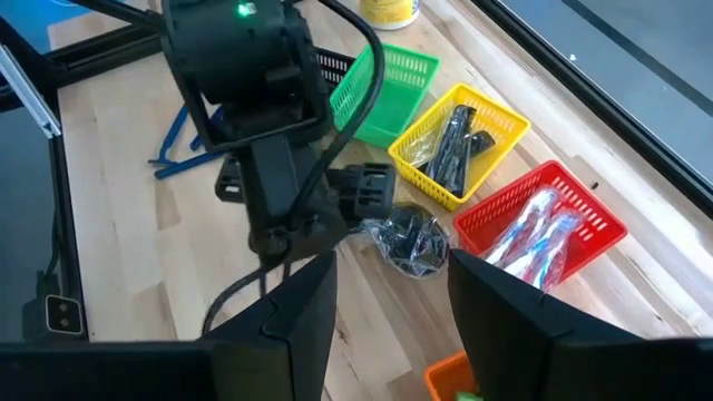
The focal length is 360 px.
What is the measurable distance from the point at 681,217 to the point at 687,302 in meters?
0.107

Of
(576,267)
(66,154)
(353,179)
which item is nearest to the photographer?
(353,179)

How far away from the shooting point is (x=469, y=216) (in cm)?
40.4

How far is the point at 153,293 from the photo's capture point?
0.432 m

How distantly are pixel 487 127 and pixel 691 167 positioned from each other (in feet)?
0.840

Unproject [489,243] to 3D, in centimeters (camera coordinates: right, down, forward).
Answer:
(15.3, 5.1, 43.6)

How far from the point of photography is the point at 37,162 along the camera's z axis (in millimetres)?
535

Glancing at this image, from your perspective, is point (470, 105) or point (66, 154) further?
point (66, 154)

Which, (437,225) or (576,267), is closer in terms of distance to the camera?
(576,267)

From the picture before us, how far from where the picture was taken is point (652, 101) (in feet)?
5.163

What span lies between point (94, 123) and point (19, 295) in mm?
275

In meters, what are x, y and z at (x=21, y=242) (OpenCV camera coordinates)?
(-0.447, 0.054, 0.468)

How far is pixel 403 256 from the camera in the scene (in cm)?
42.0

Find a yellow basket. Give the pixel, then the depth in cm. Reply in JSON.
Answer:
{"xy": [462, 140], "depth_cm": 47.7}

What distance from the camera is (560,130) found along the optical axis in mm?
510

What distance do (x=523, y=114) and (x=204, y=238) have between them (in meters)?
0.477

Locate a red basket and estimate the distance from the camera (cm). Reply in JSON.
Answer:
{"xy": [539, 223], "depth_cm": 39.3}

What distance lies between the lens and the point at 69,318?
15.60 inches

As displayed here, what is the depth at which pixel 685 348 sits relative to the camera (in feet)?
0.121
